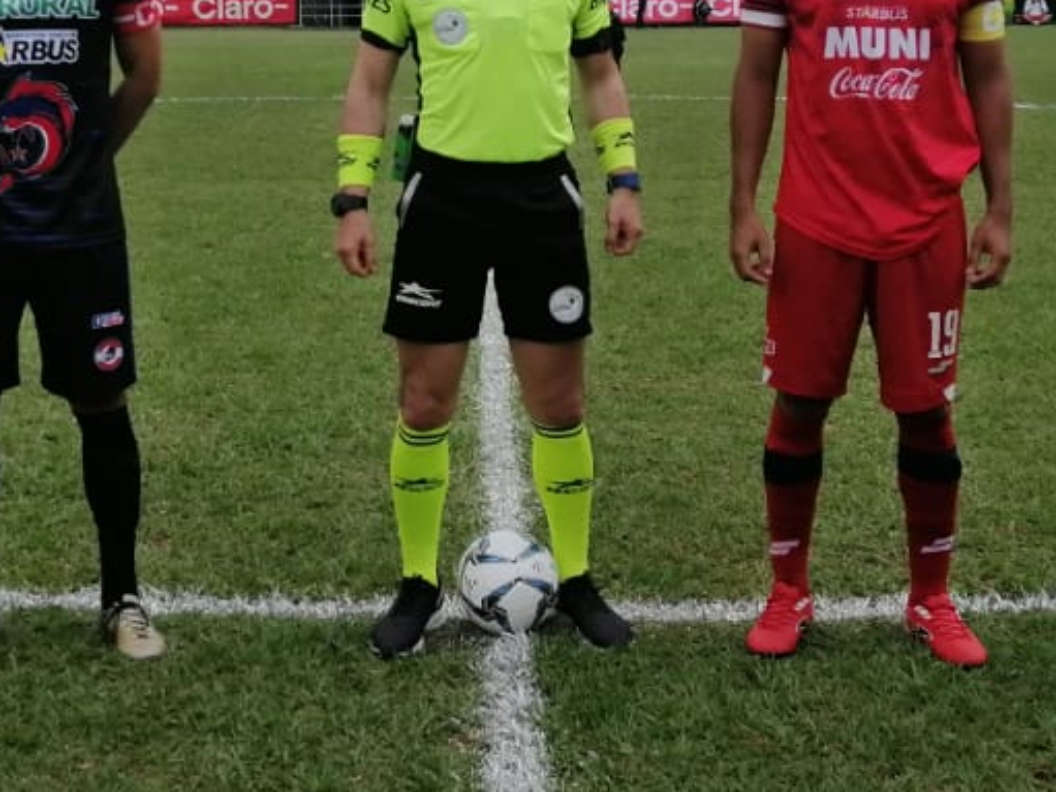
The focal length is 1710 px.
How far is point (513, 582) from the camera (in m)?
4.816
